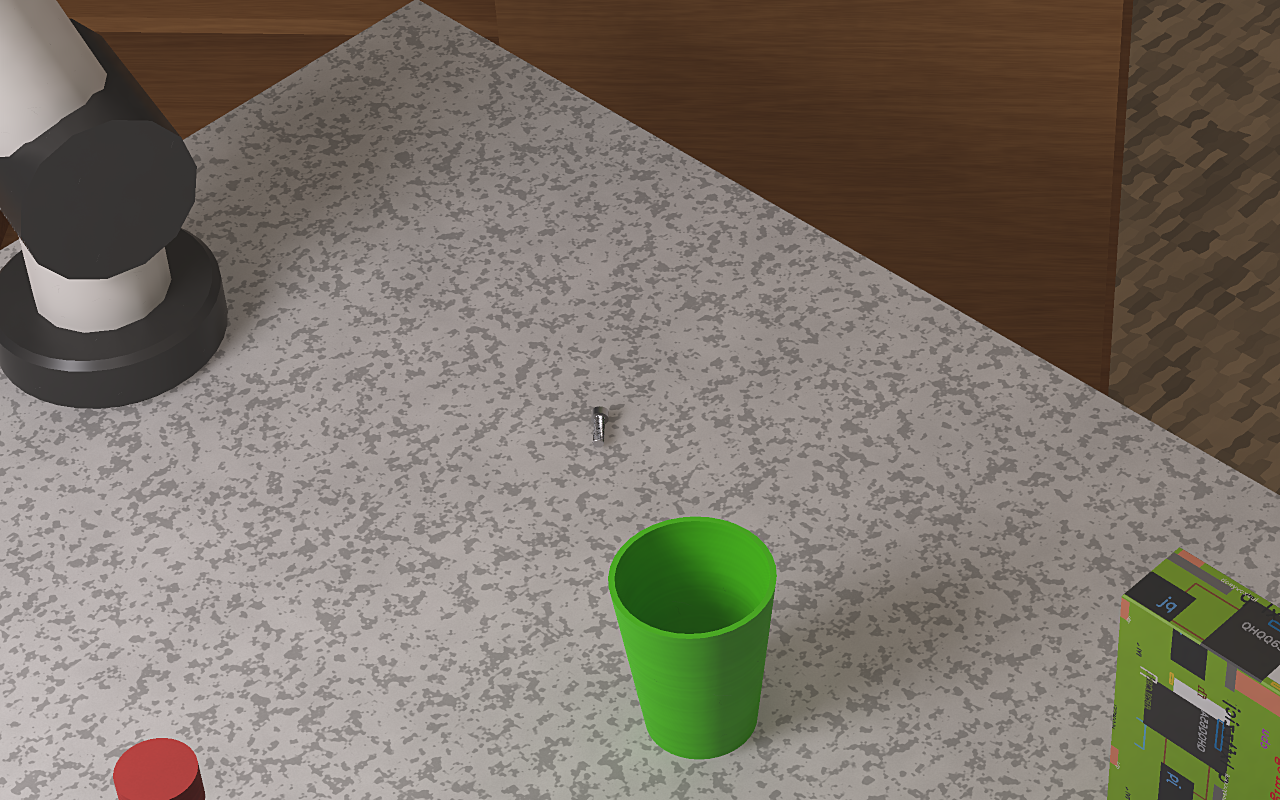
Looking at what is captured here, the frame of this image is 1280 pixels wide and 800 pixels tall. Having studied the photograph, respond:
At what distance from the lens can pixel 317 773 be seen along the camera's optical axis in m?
1.488

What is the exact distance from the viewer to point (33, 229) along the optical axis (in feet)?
5.219

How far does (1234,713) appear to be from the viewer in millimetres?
1310

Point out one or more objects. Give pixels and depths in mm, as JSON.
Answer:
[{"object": "cup", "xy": [695, 596], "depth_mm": 1488}]

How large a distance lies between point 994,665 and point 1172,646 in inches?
8.09

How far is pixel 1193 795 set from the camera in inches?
53.72

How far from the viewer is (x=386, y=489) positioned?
1.628 meters

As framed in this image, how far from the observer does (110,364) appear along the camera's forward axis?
5.452 ft

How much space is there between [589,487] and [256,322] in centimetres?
23.4

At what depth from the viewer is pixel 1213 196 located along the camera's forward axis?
2.849 meters

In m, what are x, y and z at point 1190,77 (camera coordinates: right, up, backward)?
(0.525, 0.308, -2.980)

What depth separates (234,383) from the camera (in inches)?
66.70

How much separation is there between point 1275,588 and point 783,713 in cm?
25.5

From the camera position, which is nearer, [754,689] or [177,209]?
[754,689]

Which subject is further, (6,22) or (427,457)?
(427,457)

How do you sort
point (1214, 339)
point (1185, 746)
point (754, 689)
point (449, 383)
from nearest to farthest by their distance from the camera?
1. point (1185, 746)
2. point (754, 689)
3. point (449, 383)
4. point (1214, 339)

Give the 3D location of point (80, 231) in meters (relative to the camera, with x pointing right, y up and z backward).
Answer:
(-0.288, 0.087, -1.607)

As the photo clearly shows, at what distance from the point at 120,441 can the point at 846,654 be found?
1.364 ft
